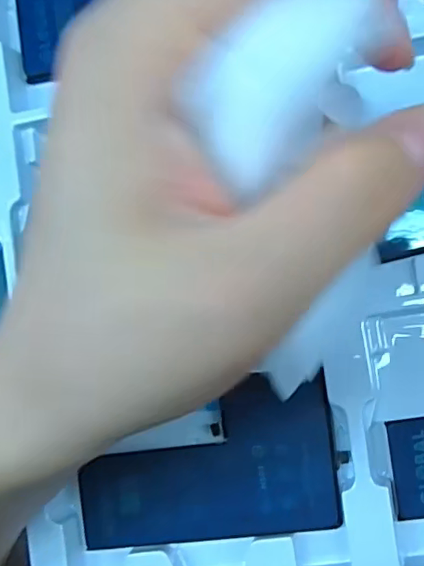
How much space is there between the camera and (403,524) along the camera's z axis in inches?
7.52

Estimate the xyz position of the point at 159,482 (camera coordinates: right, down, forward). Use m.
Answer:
(-0.021, 0.085, 0.223)

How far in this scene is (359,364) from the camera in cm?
19.7

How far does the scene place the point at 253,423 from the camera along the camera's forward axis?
8.44 inches

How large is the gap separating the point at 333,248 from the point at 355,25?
0.145 ft

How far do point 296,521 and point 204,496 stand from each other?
0.040 metres

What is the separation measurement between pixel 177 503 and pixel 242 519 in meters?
0.028

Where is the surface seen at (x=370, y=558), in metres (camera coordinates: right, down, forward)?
(0.059, 0.106, 0.184)

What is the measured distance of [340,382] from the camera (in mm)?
198

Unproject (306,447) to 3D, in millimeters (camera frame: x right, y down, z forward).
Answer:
(37, 67, 204)

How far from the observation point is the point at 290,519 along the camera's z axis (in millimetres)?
202

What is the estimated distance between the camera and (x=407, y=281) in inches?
7.88

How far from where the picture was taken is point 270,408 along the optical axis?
0.212m

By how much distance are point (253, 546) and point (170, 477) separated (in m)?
0.044

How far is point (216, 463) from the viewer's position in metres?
0.217

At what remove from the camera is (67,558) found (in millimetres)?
230
